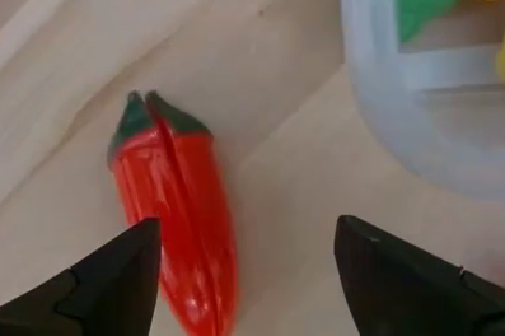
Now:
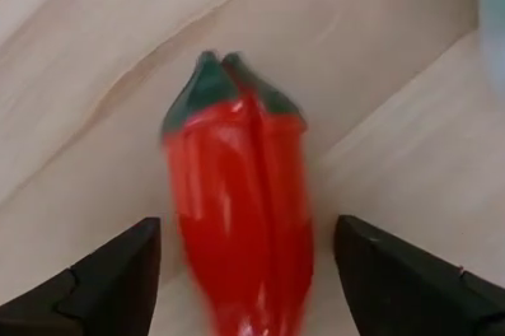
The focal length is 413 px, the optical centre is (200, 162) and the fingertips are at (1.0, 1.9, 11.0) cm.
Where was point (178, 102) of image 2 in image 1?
[116, 132]
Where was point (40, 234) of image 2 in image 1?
[29, 234]
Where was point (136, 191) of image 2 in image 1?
[100, 195]
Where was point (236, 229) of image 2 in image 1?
[164, 219]
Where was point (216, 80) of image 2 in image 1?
[139, 114]
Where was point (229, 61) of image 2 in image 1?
[148, 98]
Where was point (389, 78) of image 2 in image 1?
[290, 98]
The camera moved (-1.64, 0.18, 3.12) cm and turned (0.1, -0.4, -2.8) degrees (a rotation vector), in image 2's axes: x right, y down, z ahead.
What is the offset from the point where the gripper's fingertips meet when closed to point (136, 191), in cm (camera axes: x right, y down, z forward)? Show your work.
In image 1: (100, 195)
Lens distortion: small
With the camera's turn undone = (100, 195) rotated by (-0.1, 0.4, 2.8) degrees = (102, 191)
Shift in x = 102 - 136 = -34 px
Pixels from centre = 102 - 200 = -98 px
Depth = (focal length * move right - pixels from centre * move ahead) / shift = (413 * (-1.64) - (-98) * 3.12) / (-34) = (-677.32 - (-305.76)) / (-34) = -371.56 / (-34) = 10.9 cm
Right of the camera = (x - centre x) * depth / focal length = (136 - 200) * 10.9 / 413 = -1.7 cm
Down from the camera = (y - centre y) * depth / focal length = (191 - 162) * 10.9 / 413 = 0.8 cm
From the fingertips = (right, down, depth) - fingertips = (-1.7, 0.8, 10.9) - (1.0, 1.9, 11.0) = (-2.7, -1.1, -0.1) cm
Would closing now pinch that exact spot? maybe
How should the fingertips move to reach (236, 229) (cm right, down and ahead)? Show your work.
In image 1: (164, 219)
Lens distortion: small
With the camera's turn undone = (164, 219) rotated by (-0.1, 0.4, 2.8) degrees = (164, 218)
Shift in x = 164 - 236 = -72 px
Pixels from centre = 164 - 200 = -36 px
Depth = (focal length * move right - pixels from centre * move ahead) / shift = (413 * (-1.64) - (-36) * 3.12) / (-72) = (-677.32 - (-112.32)) / (-72) = -565 / (-72) = 7.8 cm
Right of the camera = (x - centre x) * depth / focal length = (236 - 200) * 7.8 / 413 = 0.7 cm
Down from the camera = (y - centre y) * depth / focal length = (229 - 162) * 7.8 / 413 = 1.3 cm
From the fingertips = (right, down, depth) - fingertips = (0.7, 1.3, 7.8) - (1.0, 1.9, 11.0) = (-0.3, -0.6, -3.2) cm
Would closing now pinch that exact spot? maybe
